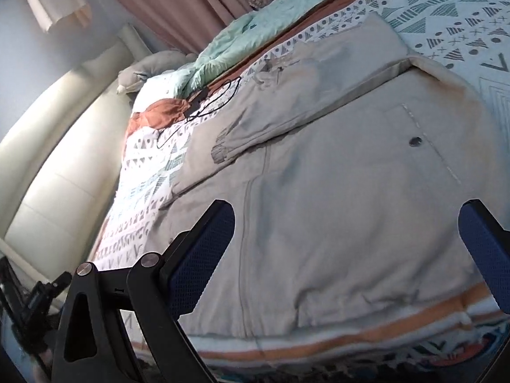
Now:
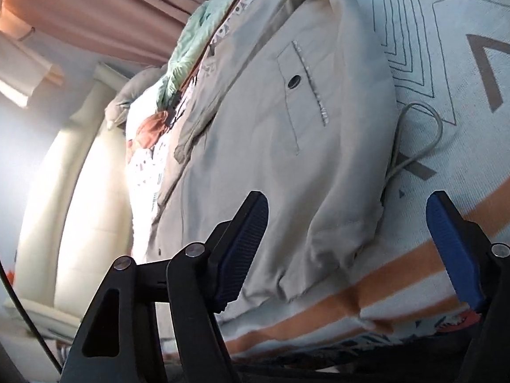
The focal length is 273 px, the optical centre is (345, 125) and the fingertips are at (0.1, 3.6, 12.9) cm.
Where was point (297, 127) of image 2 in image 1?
[430, 180]
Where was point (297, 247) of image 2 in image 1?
[434, 264]
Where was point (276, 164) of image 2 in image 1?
[414, 205]
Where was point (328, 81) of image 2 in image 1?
[454, 152]
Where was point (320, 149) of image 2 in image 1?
[457, 202]
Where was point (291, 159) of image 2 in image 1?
[432, 204]
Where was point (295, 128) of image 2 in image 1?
[428, 180]
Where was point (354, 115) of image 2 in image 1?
[505, 190]
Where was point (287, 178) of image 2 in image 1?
[432, 218]
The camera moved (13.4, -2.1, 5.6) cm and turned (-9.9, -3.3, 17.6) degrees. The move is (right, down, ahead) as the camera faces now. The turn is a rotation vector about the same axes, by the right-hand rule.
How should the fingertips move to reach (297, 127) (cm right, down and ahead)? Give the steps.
Match in image 1: (430, 180)
Lens distortion: small
With the camera's turn undone = (430, 180) rotated by (9.9, 3.3, -17.6) degrees = (452, 103)
Parallax in x = 452 − 297 = 155 px
Pixels from centre = 452 − 345 = 107 px
Depth = (focal length × move right − pixels from centre × move ahead) ÷ parallax = (273 × 13.4 − 107 × 5.6) ÷ 155 = (3658.2 − 599.2) ÷ 155 = 3059 ÷ 155 = 19.7 cm
Right of the camera = (x − centre x) × depth ÷ focal length = (297 − 345) × 19.7 ÷ 273 = -3.5 cm
Down from the camera = (y − centre y) × depth ÷ focal length = (127 − 125) × 19.7 ÷ 273 = 0.1 cm
Offset = (right, down, depth) − fingertips = (-3.5, 0.1, 19.7) − (0.1, 3.6, 12.9) = (-3.6, -3.5, 6.8) cm
Between the fingers? no
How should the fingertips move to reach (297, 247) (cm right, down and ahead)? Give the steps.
Match in image 1: (434, 264)
Lens distortion: too large to triangulate
Depth ≈ 14.1 cm
Right of the camera ≈ -2.7 cm
Down from the camera ≈ 6.9 cm
Offset = (right, down, depth) − fingertips = (-2.7, 6.9, 14.1) − (0.1, 3.6, 12.9) = (-2.8, 3.3, 1.2) cm
Between the fingers? no
